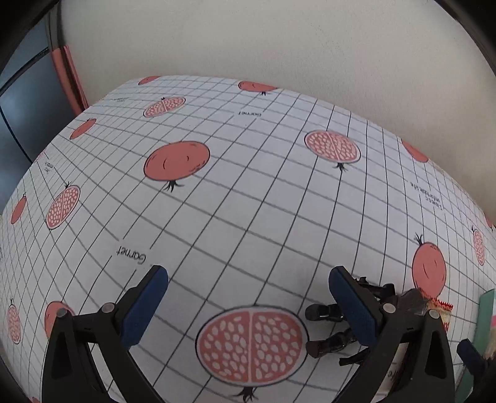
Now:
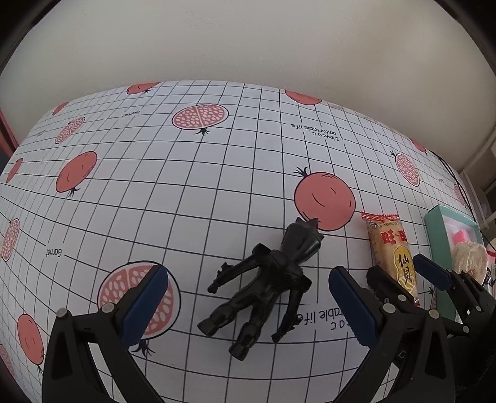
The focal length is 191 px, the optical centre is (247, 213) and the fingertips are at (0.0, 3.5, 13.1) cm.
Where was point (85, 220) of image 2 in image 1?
[191, 232]
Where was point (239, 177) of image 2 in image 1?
[376, 234]
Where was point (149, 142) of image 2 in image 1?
[282, 159]
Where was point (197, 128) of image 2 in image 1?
[334, 160]
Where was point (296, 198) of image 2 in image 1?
[413, 267]
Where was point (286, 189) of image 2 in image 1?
[408, 256]
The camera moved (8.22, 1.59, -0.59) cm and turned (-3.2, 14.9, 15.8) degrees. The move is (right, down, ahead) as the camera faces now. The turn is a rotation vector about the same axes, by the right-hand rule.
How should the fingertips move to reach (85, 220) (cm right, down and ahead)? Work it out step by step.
In image 1: (191, 232)
Lens distortion: too large to triangulate
Depth by eye ≈ 13.3 cm
Right of the camera ≈ -15.4 cm
Down from the camera ≈ 0.7 cm
Offset = (right, down, depth) − fingertips = (-15.4, 0.7, 13.3) − (0.0, 3.5, 13.1) = (-15.4, -2.8, 0.2) cm
Between the fingers? no
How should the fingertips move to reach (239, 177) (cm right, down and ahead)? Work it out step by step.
In image 1: (376, 234)
Lens distortion: too large to triangulate
Depth by eye ≈ 17.1 cm
Right of the camera = (x − centre x) × depth / focal length = (239 − 247) × 17.1 / 191 = -0.7 cm
Down from the camera = (y − centre y) × depth / focal length = (177 − 213) × 17.1 / 191 = -3.2 cm
Offset = (right, down, depth) − fingertips = (-0.7, -3.2, 17.1) − (0.0, 3.5, 13.1) = (-0.7, -6.7, 4.0) cm
Between the fingers? no
